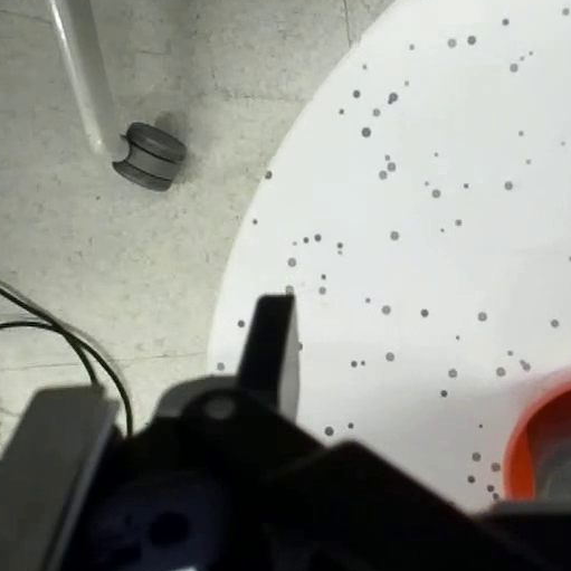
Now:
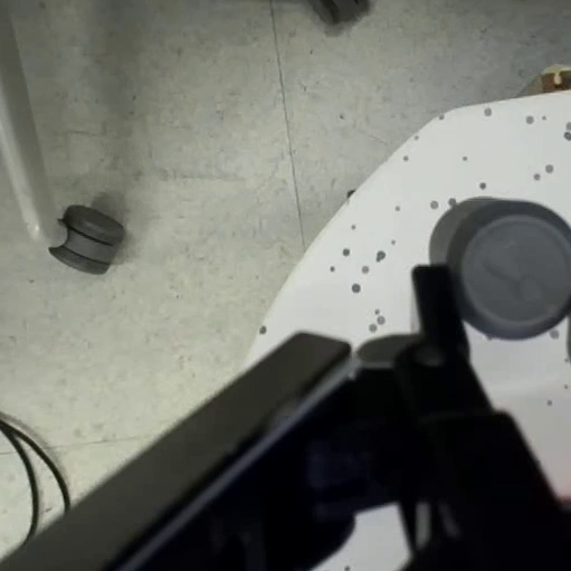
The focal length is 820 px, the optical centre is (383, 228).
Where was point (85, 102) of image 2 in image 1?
[150, 20]
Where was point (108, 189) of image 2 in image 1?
[172, 108]
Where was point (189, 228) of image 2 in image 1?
[249, 149]
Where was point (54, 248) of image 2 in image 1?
[117, 163]
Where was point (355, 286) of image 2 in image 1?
[365, 130]
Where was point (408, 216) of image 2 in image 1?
[423, 55]
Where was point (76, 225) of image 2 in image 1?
[138, 141]
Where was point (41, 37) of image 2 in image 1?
out of view
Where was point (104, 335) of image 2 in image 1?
[165, 254]
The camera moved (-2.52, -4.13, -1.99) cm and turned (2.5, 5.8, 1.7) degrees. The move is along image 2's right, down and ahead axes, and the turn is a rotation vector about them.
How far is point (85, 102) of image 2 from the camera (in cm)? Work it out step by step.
Match in image 1: (150, 20)
Lens distortion: small
Corrected for the turn = (150, 20) rotated by (-2.5, -5.8, -1.7) degrees = (54, 60)
Shift in y = 60 - 102 = -42 px
Pixels from centre = 60 - 228 = -168 px
Depth = (focal length * move down - pixels from centre * move ahead) / shift = (820 * (-4.13) - (-168) * (-1.99)) / (-42) = (-3386.6 - 334.32) / (-42) = -3720.92 / (-42) = 88.6 cm
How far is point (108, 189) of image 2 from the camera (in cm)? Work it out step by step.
Match in image 1: (172, 108)
Lens distortion: small
Corrected for the turn = (172, 108) rotated by (-2.5, -5.8, -1.7) degrees = (79, 149)
Shift in y = 149 - 189 = -40 px
Pixels from centre = 149 - 228 = -79 px
Depth = (focal length * move down - pixels from centre * move ahead) / shift = (820 * (-4.13) - (-79) * (-1.99)) / (-40) = (-3386.6 - 157.21) / (-40) = -3543.81 / (-40) = 88.6 cm
